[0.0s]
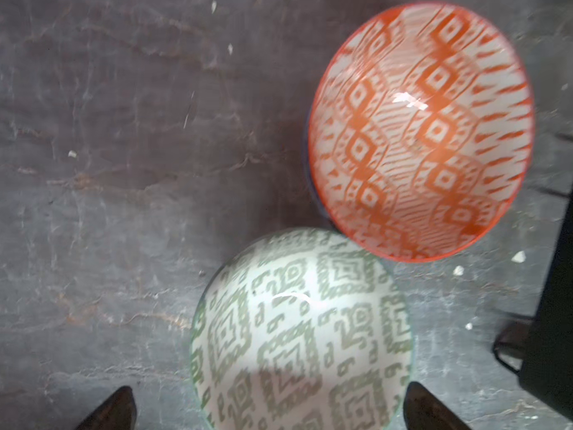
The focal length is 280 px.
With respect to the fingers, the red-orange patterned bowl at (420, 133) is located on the right.
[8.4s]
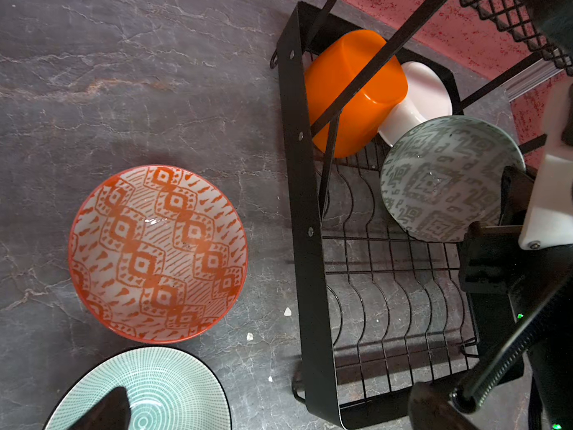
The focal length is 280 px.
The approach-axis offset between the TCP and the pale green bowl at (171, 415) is 0.08 meters.
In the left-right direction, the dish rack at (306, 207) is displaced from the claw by 0.04 meters right.
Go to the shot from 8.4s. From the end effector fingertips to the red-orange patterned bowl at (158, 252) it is 0.17 meters.
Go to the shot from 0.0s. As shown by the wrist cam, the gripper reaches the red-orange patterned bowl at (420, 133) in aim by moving up.
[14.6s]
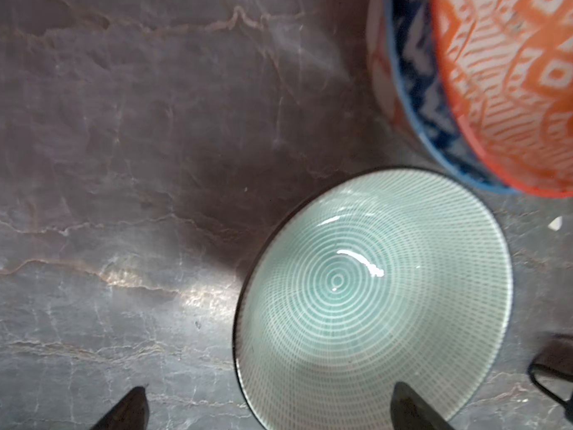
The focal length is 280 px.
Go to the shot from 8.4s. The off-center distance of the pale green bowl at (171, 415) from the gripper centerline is 0.08 meters left.
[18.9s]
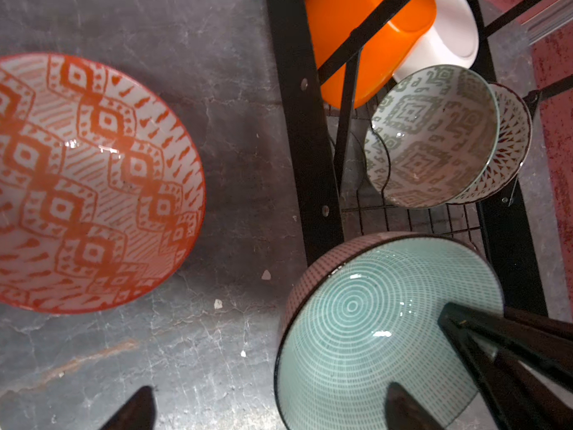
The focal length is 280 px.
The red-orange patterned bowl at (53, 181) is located 0.17 meters from the end effector's fingertips.
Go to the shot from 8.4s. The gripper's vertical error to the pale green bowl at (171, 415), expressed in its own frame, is 0.13 meters down.
